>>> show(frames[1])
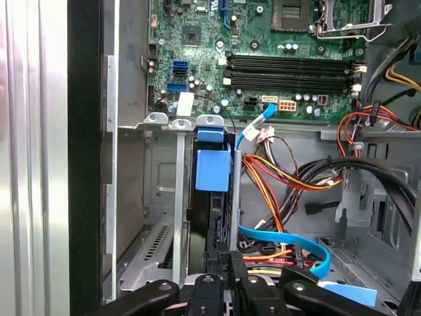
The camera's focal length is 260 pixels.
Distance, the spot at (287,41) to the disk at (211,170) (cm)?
20.7
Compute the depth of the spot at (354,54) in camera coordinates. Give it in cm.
29.1
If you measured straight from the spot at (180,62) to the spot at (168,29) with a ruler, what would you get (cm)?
4.1
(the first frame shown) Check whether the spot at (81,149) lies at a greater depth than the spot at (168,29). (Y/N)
N
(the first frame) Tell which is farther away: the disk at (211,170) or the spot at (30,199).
spot at (30,199)
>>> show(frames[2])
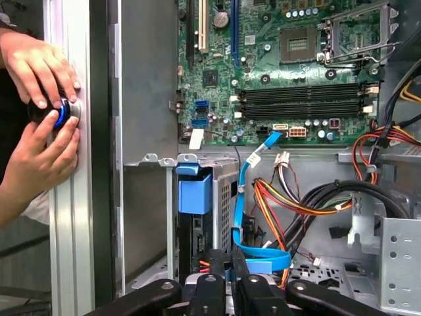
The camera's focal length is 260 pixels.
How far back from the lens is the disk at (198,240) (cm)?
21.3
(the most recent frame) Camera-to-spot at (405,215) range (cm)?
19.5
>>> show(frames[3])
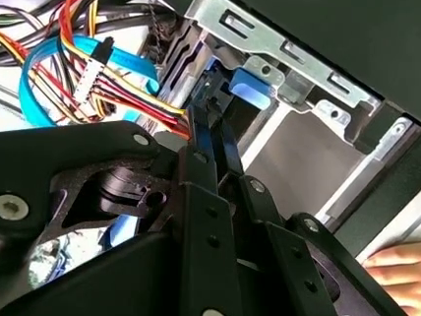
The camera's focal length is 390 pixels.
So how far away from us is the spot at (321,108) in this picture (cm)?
16.4
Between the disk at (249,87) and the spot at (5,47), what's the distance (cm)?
15.2
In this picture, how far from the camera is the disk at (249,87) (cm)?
14.9
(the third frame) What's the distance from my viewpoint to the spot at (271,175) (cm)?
27.4
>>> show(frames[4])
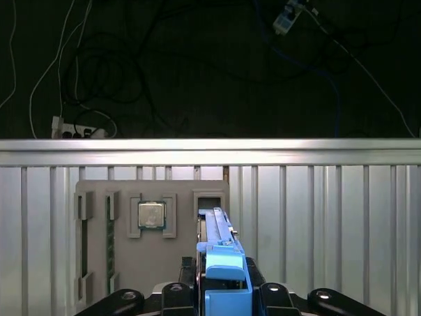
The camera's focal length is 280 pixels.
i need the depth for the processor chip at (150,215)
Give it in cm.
35.8
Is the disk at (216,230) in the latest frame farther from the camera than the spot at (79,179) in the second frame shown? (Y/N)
N
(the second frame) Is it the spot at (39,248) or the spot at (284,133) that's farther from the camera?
spot at (39,248)
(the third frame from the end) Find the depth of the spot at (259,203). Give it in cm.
27.8
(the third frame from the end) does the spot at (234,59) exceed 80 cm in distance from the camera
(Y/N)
N
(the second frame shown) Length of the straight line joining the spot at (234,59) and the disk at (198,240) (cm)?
23.2
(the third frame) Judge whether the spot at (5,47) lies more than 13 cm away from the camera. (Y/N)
Y
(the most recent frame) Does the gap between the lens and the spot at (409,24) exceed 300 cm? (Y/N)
N
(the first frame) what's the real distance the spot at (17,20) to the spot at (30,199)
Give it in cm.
22.1
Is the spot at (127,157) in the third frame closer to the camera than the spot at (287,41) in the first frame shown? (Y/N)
Y
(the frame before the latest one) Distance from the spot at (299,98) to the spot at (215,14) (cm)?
5.6
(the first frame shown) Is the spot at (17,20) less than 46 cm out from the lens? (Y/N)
Y
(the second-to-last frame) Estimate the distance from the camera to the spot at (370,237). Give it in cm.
17.7
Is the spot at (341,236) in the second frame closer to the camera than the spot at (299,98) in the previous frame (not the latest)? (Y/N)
N
